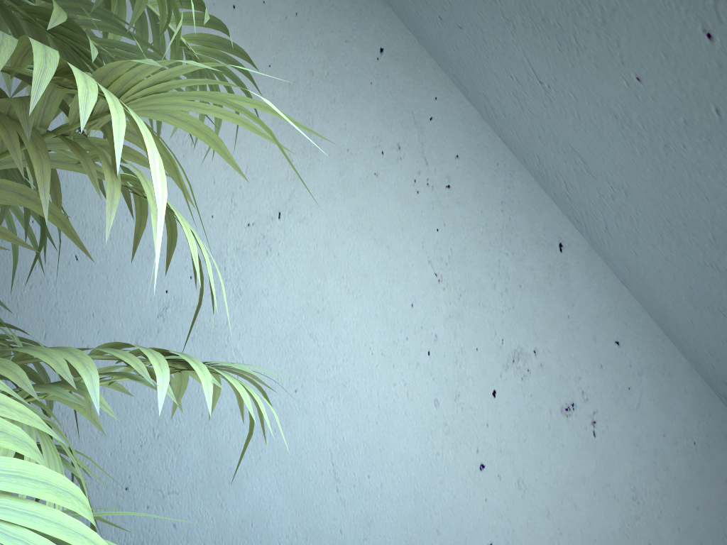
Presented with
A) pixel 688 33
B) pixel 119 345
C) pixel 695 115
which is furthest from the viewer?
pixel 695 115

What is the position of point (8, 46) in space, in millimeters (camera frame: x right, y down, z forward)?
(-186, -118, 329)

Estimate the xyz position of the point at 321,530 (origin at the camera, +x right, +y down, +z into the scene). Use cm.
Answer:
(-9, 57, 139)

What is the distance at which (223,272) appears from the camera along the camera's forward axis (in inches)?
55.9

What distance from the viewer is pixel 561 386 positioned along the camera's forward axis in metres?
1.44

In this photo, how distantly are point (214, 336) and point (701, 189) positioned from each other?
1000 mm

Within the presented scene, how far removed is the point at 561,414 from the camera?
144 cm

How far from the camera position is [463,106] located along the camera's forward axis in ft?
4.83

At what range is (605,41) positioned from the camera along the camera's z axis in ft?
3.03

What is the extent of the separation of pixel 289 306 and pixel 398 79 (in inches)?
23.1

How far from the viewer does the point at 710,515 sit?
1437mm

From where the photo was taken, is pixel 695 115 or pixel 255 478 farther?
pixel 255 478

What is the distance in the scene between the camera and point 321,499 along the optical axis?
140cm

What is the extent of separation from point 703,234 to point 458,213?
0.54 m

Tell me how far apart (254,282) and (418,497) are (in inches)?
23.9

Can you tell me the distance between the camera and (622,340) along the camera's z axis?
1.45m

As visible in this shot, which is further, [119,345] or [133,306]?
[133,306]

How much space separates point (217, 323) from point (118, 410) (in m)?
0.29

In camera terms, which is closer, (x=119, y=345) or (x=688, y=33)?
(x=119, y=345)

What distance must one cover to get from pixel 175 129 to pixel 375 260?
2.37 ft

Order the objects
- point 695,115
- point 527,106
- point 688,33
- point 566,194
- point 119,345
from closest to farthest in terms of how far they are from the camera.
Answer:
point 119,345
point 688,33
point 695,115
point 527,106
point 566,194

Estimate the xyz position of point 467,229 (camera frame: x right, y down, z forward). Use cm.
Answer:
(24, -10, 145)

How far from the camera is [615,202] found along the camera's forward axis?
1228 millimetres
